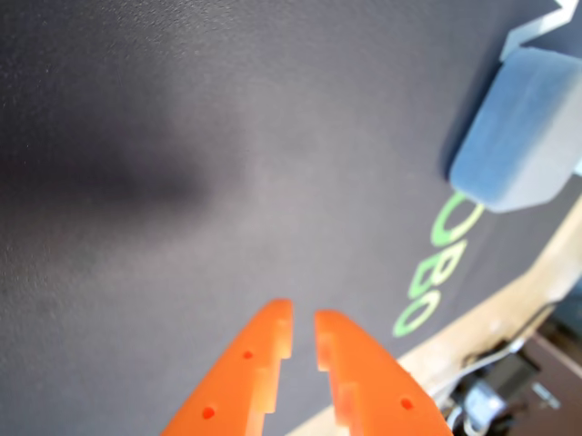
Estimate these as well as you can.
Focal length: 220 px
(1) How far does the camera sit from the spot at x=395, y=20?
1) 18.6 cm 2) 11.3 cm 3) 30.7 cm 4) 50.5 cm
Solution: 2) 11.3 cm
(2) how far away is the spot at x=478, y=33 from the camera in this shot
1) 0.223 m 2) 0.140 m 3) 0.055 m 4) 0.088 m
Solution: 2) 0.140 m
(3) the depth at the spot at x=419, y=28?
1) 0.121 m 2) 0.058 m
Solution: 1) 0.121 m
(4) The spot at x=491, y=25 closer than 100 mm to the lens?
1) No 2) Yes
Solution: 1) No
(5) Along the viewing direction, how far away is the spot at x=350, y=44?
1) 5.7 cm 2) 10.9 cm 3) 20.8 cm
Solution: 2) 10.9 cm
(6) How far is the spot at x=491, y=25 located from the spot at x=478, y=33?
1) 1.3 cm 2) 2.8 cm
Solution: 1) 1.3 cm
